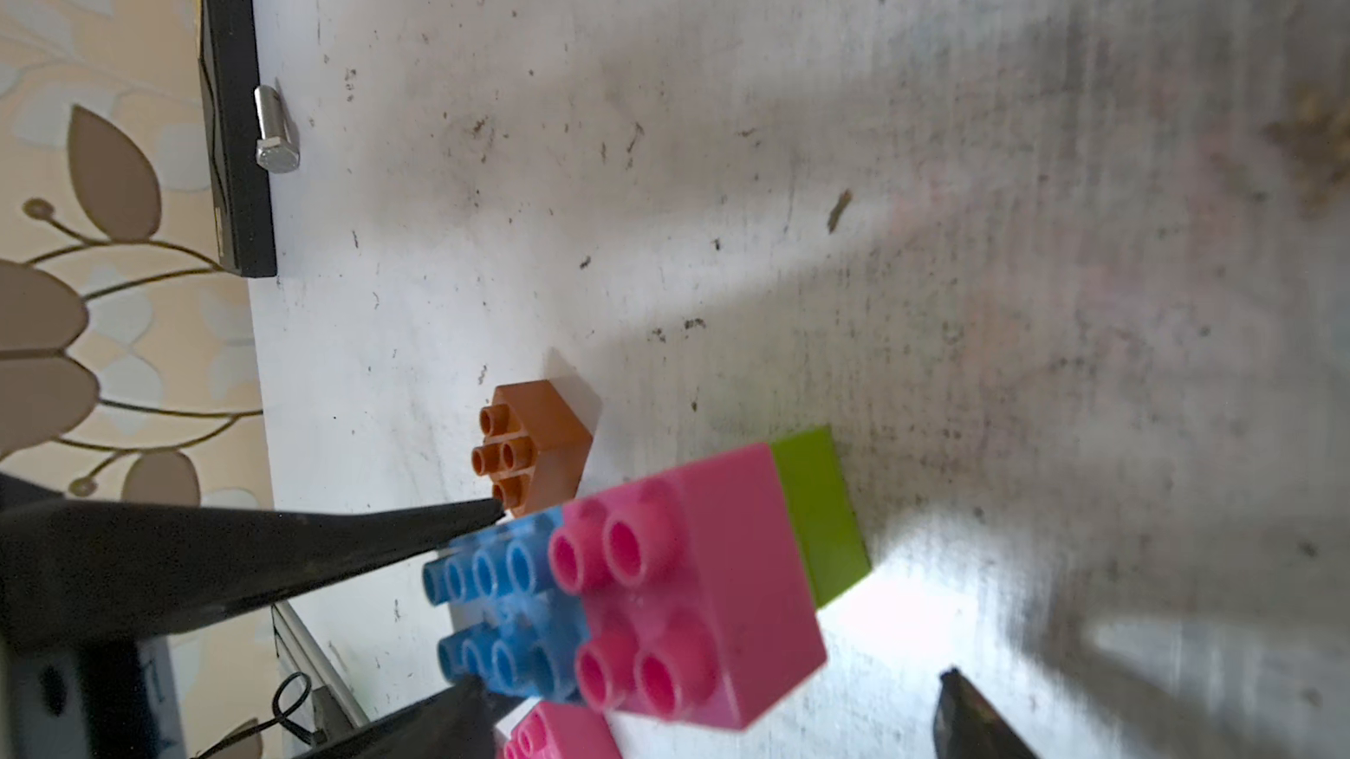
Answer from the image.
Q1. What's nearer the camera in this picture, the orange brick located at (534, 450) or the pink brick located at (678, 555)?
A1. The pink brick.

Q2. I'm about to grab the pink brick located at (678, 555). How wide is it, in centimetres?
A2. About 3.4 cm.

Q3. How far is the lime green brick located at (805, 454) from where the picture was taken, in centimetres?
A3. Somewhere near 11.8 cm.

